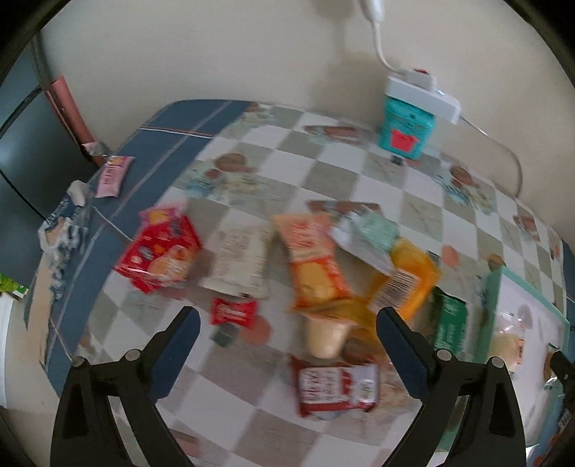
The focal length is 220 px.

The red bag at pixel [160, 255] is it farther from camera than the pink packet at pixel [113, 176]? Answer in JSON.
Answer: {"answer": false}
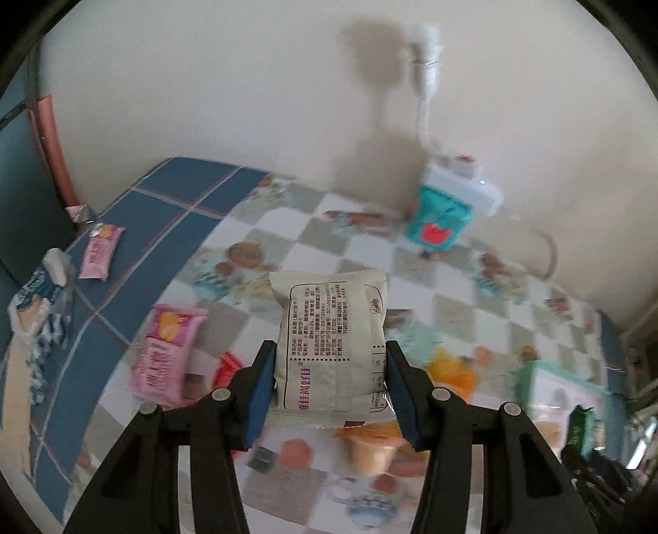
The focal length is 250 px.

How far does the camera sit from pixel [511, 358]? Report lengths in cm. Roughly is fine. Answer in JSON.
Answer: {"answer_cm": 27}
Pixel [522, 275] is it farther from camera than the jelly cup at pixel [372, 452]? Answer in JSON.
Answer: {"answer": true}
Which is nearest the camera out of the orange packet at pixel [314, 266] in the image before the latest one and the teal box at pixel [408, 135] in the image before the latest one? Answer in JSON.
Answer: {"answer": "orange packet"}
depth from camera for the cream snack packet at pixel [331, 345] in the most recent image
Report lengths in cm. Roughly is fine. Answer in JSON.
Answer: {"answer_cm": 11}
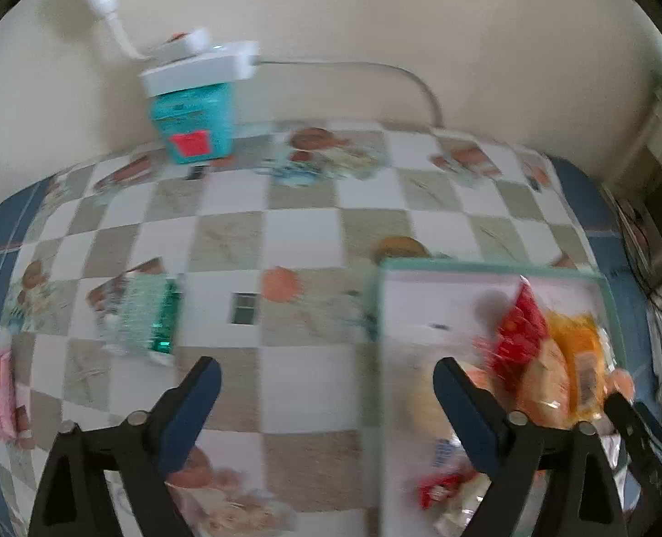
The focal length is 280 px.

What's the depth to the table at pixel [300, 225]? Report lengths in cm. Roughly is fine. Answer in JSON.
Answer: {"answer_cm": 24}
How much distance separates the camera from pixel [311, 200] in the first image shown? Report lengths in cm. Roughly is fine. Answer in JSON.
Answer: {"answer_cm": 27}
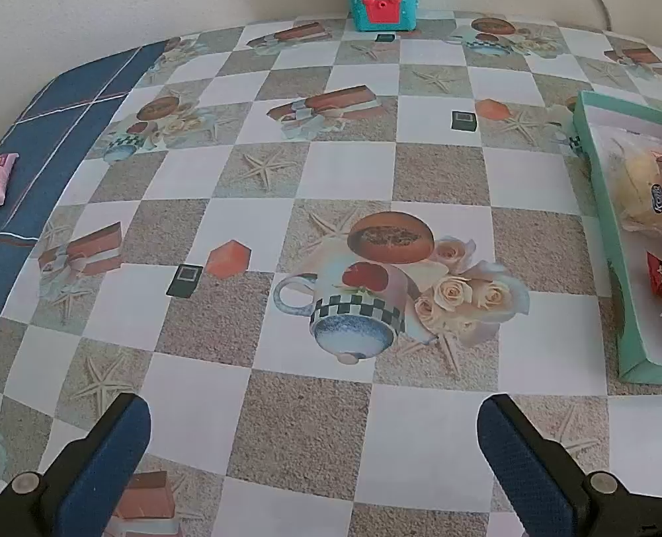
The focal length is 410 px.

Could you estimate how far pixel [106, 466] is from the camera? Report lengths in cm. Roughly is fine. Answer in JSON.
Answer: {"answer_cm": 7}
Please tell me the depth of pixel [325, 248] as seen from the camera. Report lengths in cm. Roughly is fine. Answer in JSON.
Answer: {"answer_cm": 25}
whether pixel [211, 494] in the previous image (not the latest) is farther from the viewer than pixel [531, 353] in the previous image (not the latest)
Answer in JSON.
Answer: {"answer": false}
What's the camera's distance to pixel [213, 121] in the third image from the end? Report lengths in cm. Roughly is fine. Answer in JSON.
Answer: {"answer_cm": 38}
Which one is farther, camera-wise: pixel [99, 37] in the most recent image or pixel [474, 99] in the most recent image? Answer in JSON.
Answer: {"answer": "pixel [99, 37] in the most recent image"}
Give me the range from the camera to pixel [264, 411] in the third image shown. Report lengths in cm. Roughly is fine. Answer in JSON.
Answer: {"answer_cm": 17}
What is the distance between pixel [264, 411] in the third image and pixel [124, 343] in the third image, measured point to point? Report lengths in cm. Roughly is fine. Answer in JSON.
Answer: {"answer_cm": 11}
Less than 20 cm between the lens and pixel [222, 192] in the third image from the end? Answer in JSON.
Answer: {"answer": false}
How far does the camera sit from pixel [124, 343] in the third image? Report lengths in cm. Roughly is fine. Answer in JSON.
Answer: {"answer_cm": 16}
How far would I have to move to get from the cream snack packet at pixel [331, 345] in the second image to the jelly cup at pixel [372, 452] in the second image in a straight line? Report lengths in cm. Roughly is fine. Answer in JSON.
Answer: {"answer_cm": 13}
